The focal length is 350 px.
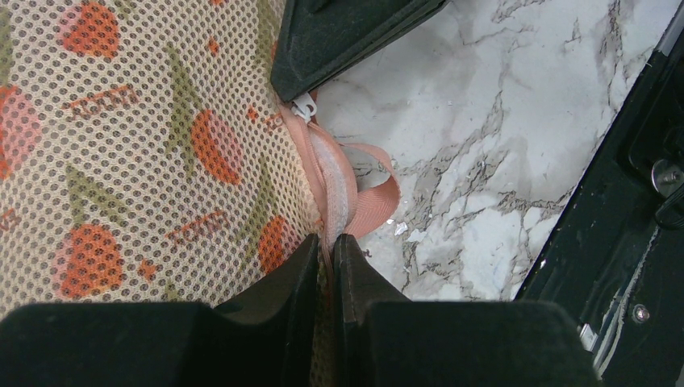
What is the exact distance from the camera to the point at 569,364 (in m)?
0.030

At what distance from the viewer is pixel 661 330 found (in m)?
0.229

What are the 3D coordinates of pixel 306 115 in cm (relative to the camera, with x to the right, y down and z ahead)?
(-1.8, -3.7, 15.9)

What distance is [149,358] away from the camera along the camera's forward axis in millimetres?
30

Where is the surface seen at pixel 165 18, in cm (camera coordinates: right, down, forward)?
(-7.2, -7.2, 13.9)

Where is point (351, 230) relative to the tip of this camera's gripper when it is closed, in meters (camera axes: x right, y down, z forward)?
(0.010, -0.003, 0.020)

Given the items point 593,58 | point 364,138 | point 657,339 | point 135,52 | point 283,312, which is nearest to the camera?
point 283,312

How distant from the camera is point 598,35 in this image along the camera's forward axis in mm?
261

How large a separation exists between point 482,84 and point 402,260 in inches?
5.09

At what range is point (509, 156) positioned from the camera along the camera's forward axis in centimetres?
22.7

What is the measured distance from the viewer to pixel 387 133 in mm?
210

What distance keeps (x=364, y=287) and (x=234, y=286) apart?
6.3 cm

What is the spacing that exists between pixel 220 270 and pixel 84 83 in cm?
8.1

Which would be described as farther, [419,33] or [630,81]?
[630,81]

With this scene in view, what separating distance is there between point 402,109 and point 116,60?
5.83 inches

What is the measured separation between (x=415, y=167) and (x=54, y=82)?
0.171 metres

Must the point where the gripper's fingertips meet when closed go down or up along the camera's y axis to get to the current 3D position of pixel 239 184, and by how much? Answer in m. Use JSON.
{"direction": "up", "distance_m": 0.024}

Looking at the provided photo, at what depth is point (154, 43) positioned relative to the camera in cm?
13.6

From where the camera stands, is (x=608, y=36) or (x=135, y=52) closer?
(x=135, y=52)

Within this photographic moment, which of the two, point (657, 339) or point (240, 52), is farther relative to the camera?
point (657, 339)

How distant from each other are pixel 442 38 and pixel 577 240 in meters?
0.161

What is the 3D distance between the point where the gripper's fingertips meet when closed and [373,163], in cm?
7.2

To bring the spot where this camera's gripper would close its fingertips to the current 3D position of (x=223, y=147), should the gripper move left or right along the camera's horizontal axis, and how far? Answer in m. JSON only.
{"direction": "left", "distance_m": 0.042}

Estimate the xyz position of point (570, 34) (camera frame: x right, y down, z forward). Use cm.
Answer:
(16.6, -12.1, 25.5)

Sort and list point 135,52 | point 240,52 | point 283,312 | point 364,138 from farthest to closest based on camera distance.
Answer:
point 364,138 → point 240,52 → point 135,52 → point 283,312

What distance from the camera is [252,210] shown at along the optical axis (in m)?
0.143

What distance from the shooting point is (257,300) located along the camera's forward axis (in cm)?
7.8
